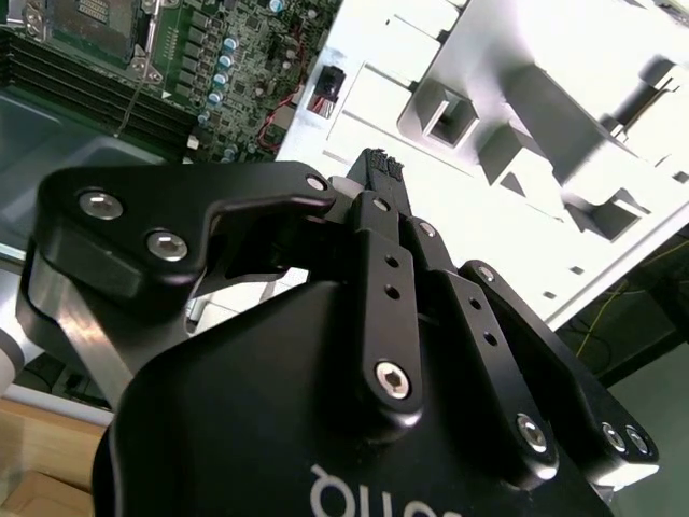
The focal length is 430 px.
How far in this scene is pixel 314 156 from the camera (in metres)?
0.183

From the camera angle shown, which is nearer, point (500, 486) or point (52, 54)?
point (500, 486)

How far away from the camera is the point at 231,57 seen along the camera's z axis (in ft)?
0.980

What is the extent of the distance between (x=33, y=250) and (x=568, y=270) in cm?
45.9

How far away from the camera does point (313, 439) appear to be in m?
0.063

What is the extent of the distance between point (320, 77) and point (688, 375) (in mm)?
1946

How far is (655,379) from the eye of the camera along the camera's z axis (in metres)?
1.646

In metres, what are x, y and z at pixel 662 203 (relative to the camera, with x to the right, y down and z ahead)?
(0.287, -0.048, 0.378)

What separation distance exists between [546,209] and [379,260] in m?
0.339

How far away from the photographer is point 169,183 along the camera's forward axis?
0.088 meters

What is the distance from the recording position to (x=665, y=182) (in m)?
0.365

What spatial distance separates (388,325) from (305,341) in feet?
0.052

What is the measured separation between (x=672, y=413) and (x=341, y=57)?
1969mm

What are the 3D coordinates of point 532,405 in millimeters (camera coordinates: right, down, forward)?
(37, 29, 82)

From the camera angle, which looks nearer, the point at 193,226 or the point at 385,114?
the point at 193,226

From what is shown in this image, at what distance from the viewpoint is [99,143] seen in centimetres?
33.3

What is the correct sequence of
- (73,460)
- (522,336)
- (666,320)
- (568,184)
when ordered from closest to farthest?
(522,336)
(568,184)
(73,460)
(666,320)

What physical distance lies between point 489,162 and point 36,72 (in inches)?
13.79

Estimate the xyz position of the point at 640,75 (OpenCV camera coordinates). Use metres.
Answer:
(0.216, -0.131, 0.306)

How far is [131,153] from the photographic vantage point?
34.4 centimetres

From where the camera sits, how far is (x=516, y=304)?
0.400 feet

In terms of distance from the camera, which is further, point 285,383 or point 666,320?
point 666,320

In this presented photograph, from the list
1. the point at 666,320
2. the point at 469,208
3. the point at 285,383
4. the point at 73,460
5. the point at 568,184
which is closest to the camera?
the point at 285,383
